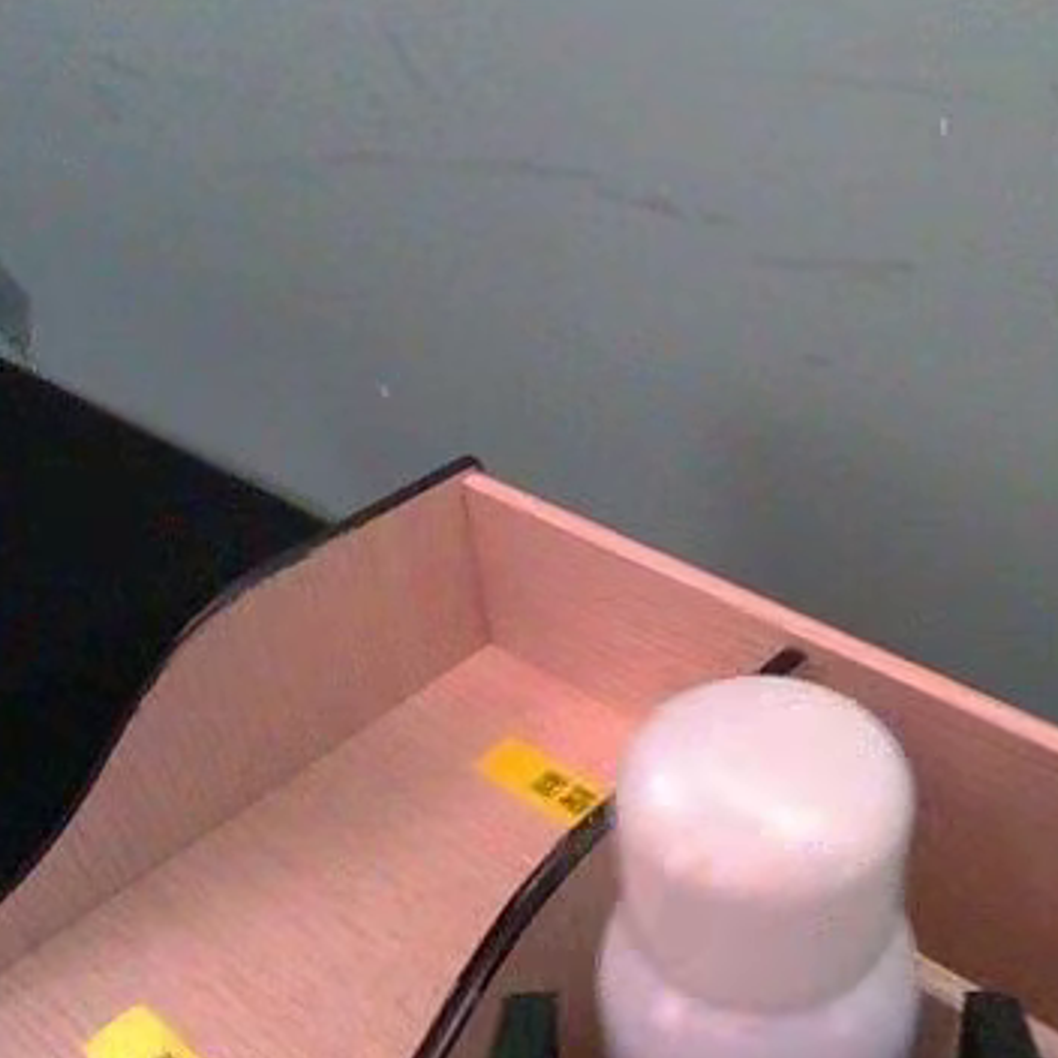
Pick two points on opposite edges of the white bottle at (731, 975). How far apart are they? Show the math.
Actual span ~ 4.3 cm
Edges: (599, 975), (915, 975)
Apparent span = 915 - 599 = 316 px
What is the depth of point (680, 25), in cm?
29.8
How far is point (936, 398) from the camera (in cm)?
31.1
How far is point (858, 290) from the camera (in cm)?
30.8
